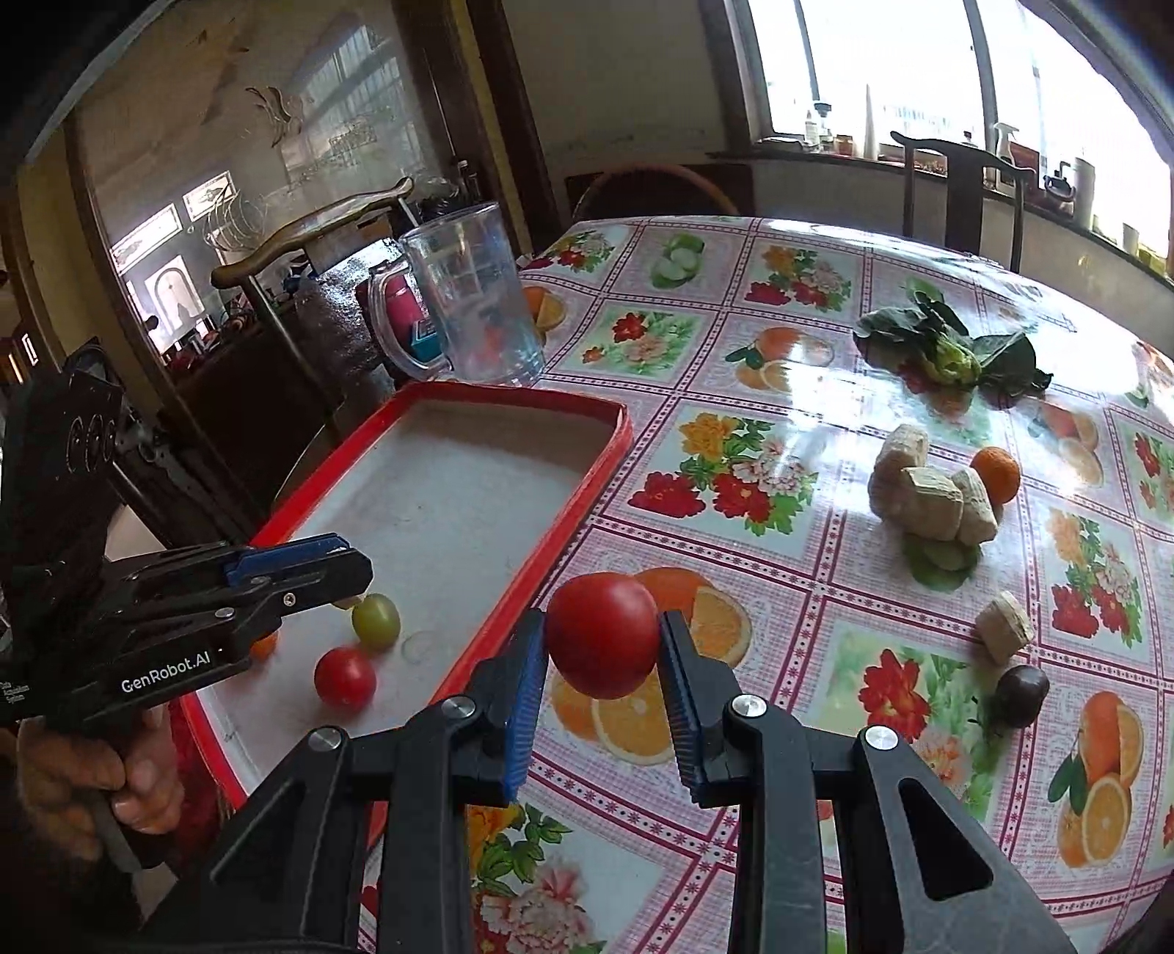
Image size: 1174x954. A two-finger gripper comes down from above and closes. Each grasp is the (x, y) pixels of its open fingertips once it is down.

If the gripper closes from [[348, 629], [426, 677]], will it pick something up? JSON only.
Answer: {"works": false, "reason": "slips"}

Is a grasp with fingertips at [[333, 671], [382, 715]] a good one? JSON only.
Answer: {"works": true}

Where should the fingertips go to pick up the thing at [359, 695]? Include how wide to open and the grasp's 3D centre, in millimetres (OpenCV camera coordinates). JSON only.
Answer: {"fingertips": [[316, 742], [406, 640]], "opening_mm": 75, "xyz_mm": [-116, 91, 184]}

